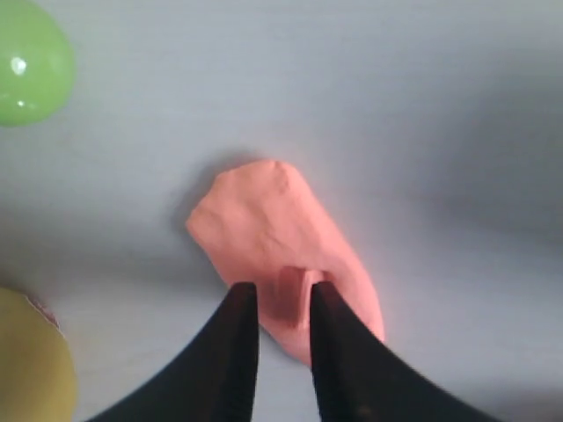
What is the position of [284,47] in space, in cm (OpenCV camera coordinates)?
(0.1, -4.0, 11.7)

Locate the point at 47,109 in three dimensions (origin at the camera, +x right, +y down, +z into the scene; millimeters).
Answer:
(-60, -22, 114)

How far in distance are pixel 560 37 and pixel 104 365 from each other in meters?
0.181

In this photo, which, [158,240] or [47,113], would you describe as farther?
[158,240]

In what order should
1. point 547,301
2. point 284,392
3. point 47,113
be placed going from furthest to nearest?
1. point 284,392
2. point 547,301
3. point 47,113

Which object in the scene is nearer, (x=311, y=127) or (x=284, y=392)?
(x=311, y=127)

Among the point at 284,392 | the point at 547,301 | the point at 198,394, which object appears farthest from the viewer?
the point at 284,392

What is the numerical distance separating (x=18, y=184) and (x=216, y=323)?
9.2 cm

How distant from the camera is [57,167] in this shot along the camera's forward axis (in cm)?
13.7

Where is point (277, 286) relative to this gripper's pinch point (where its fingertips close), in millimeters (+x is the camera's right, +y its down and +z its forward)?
(-2, -6, 11)

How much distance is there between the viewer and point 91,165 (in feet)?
0.446

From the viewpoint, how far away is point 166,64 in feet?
0.401

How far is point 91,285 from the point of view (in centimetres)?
15.2

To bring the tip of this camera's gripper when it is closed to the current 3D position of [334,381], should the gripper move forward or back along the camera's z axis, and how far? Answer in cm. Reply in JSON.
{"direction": "back", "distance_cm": 3.8}

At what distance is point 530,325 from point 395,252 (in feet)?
0.163

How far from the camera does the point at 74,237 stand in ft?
0.479

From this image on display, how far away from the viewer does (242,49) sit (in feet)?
0.390

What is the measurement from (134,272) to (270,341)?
5.3 centimetres

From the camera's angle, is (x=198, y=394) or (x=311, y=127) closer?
(x=198, y=394)

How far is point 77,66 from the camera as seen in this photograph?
125 millimetres

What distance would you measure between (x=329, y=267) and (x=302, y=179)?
0.089ft

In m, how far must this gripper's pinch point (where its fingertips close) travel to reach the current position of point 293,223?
0.025

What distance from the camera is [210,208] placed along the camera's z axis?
12.9 cm

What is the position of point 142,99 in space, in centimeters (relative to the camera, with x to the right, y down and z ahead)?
(-4.0, -2.7, 12.7)

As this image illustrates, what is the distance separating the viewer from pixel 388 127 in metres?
0.122

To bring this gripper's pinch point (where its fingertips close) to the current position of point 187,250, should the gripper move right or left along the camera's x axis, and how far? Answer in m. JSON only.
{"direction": "left", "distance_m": 0.032}

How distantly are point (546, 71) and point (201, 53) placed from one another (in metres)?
0.091
